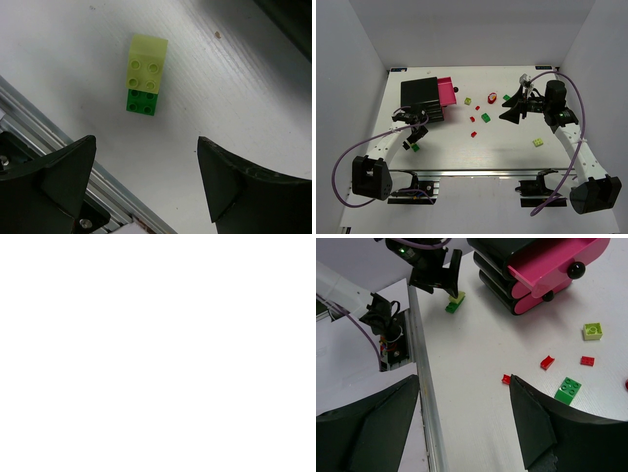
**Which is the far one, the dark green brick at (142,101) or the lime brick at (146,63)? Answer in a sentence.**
Looking at the dark green brick at (142,101) and the lime brick at (146,63), the one further back is the dark green brick.

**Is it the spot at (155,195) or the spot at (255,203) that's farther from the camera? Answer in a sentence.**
Of the spot at (155,195) and the spot at (255,203), the more distant from the viewpoint is the spot at (155,195).

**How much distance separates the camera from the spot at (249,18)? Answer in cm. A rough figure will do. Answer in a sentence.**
Looking through the camera, the spot at (249,18) is about 17 cm away.

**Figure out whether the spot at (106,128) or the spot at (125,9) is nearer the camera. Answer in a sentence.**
Weighing the spot at (125,9) against the spot at (106,128) for camera distance, the nearer is the spot at (125,9).

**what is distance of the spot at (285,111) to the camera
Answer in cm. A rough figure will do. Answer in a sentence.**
The depth of the spot at (285,111) is 20 cm.

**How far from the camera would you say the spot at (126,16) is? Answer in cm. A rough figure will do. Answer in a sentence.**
The depth at the spot at (126,16) is 18 cm.

